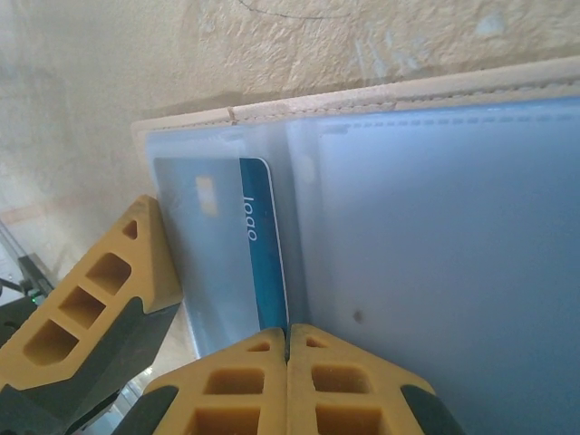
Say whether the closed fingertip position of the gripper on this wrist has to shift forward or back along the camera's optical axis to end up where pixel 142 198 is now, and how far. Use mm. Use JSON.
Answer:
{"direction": "forward", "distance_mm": 25}

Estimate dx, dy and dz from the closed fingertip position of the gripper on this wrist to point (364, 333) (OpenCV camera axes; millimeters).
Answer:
(18, -6, -9)

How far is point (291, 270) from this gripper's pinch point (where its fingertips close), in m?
0.019

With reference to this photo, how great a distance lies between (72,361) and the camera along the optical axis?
3.69 inches

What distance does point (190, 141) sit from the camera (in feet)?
0.353

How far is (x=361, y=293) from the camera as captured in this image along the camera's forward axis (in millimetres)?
81

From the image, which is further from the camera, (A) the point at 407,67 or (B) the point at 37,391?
(B) the point at 37,391

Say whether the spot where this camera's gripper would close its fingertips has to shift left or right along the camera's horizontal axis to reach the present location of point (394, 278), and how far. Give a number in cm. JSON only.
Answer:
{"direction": "right", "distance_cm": 2.1}

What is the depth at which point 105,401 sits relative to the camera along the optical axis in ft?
0.416

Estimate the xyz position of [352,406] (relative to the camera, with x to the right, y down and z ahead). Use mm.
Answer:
(11, 32, 59)

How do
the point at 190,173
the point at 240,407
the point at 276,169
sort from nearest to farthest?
the point at 240,407 → the point at 276,169 → the point at 190,173

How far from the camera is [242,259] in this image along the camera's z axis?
10.5 centimetres

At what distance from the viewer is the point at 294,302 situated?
98 mm

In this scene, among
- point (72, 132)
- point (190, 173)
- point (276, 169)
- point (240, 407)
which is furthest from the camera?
point (72, 132)

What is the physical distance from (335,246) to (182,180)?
0.058m

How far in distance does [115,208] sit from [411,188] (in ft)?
0.521

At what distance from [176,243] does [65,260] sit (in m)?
0.229

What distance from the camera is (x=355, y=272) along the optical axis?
0.262 ft

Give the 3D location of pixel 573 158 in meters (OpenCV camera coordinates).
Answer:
(0.039, -0.008, 0.049)

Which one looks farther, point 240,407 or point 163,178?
point 163,178

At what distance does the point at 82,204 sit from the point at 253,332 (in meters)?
0.162

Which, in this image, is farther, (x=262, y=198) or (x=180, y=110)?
(x=180, y=110)

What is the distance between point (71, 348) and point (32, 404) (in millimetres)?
16

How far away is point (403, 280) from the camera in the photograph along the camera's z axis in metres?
0.072

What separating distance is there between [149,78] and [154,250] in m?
0.059

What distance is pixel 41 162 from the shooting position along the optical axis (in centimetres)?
25.6

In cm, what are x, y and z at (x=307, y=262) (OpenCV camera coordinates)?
(0.5, 1.2, 8.9)
